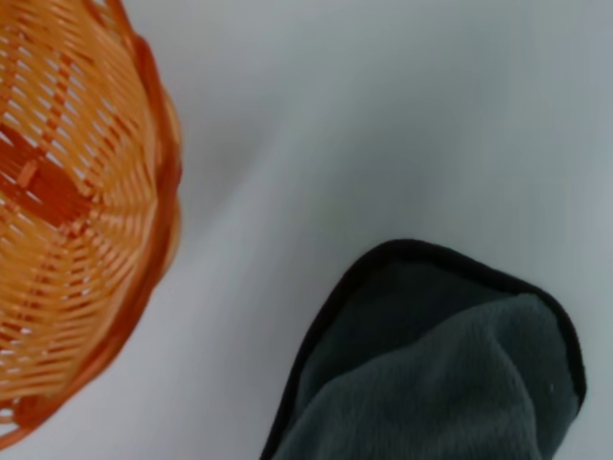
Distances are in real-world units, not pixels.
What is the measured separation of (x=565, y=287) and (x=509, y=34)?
0.123m

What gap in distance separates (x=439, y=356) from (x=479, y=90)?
13.5 centimetres

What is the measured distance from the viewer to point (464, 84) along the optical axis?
11.38 inches

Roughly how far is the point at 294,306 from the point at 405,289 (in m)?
0.053

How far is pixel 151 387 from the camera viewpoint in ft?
0.949

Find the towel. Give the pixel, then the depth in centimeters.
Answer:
[431, 364], 22.4 centimeters

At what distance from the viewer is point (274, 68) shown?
0.297 m

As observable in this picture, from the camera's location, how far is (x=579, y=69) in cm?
28.5

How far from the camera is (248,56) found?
298 mm

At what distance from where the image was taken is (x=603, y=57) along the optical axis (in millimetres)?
285

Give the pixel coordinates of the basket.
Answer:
(78, 212)

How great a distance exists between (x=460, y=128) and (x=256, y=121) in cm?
9.9

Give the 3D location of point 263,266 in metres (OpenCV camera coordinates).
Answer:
(-0.013, 0.021, 0.290)

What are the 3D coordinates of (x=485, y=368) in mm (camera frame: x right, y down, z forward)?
(69, 51, 212)

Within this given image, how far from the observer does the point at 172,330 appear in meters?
0.291

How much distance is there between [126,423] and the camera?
0.289 meters
